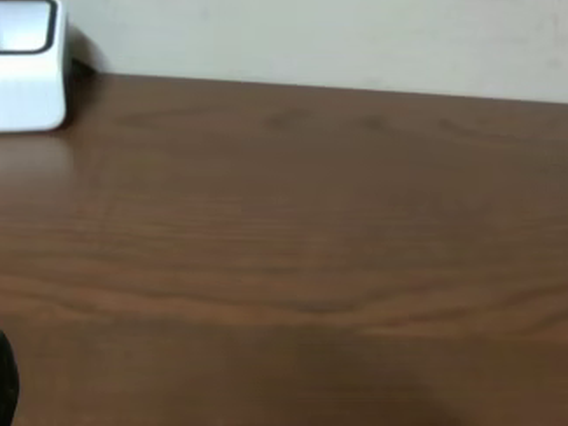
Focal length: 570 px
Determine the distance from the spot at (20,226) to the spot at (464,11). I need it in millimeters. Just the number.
445
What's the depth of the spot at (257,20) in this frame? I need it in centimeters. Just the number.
55
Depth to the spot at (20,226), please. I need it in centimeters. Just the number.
38
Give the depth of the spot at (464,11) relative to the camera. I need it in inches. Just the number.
22
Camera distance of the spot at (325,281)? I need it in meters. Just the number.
0.36
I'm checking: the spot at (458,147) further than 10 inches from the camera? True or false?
True.
